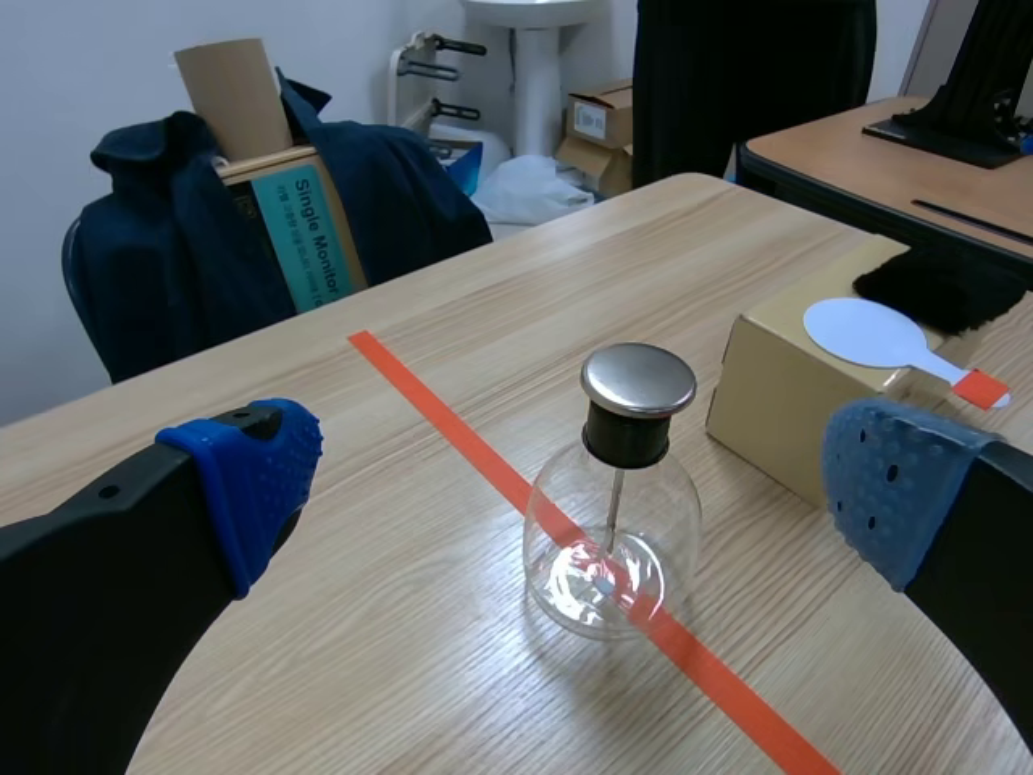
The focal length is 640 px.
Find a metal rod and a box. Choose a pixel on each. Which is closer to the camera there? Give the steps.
Metal rod: at (618, 475), depth ~ 28.9 cm
Box: at (284, 194), depth ~ 59.5 cm
Compare the depths: 28.9 < 59.5
Closer: metal rod
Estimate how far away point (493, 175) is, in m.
2.289
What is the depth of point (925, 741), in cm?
30.2
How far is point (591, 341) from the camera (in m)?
0.545
